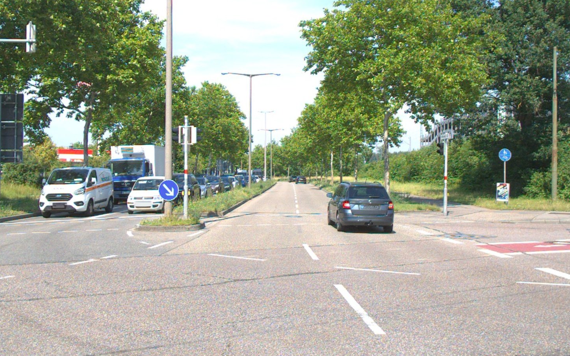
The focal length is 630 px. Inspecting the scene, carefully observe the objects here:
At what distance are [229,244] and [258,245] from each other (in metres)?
0.74

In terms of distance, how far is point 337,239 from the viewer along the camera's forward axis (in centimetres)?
1653

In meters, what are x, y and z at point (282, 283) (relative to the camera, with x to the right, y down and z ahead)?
(-0.04, 1.49, 9.38)

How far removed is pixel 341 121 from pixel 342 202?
3319 cm

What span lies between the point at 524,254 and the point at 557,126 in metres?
30.4

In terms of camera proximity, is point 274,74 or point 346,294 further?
point 274,74

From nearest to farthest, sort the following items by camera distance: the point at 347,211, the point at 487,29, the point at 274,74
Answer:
the point at 347,211 → the point at 487,29 → the point at 274,74

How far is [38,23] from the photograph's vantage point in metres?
22.4

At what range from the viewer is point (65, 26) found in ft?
80.1

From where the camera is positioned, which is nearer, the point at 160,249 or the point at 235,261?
the point at 235,261

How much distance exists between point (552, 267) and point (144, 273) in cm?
714

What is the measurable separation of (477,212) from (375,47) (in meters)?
11.2

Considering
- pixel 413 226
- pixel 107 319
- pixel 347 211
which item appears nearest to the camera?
pixel 107 319

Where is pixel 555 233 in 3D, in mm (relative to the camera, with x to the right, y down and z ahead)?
(7963, 1571, 18931)

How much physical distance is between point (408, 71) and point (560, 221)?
1018 centimetres

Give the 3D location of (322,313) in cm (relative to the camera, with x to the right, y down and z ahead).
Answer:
(43, 149, 731)

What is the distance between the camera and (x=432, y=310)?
24.7 ft

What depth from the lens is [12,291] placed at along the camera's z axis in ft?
27.9

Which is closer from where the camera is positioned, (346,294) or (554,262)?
(346,294)

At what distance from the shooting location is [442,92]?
106 ft

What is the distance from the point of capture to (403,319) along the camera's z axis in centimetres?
689

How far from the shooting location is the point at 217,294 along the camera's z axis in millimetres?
8523

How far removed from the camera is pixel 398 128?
52.3 meters
